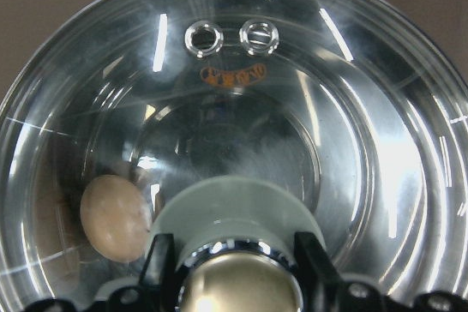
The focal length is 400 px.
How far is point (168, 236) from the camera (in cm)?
14.0
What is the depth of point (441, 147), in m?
0.192
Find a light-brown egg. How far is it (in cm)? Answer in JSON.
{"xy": [114, 212], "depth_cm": 23.9}
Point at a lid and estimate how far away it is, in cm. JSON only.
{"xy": [343, 117], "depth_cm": 23.0}
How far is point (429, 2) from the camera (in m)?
0.302
